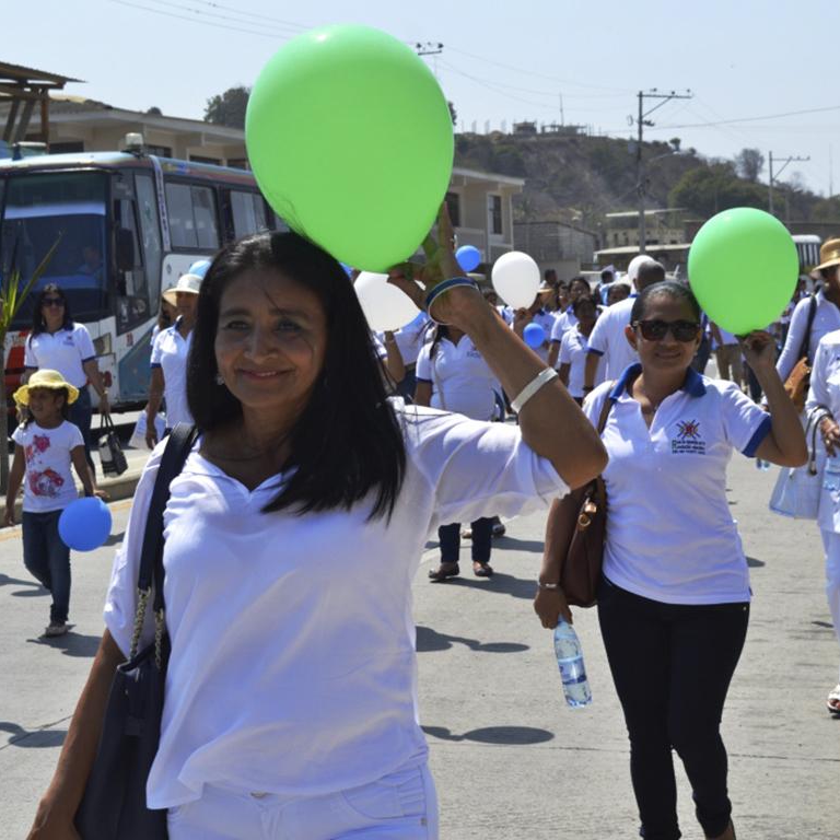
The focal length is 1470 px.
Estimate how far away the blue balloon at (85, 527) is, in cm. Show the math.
Opposite edges: (85, 496), (85, 552)
Real size: about 27.4 cm
Size in pixels = 552 - 496 = 56 px
Distance from the camera = focal length * real size / size in pixels = 1470 * 27.4 / 56 = 719.2 cm
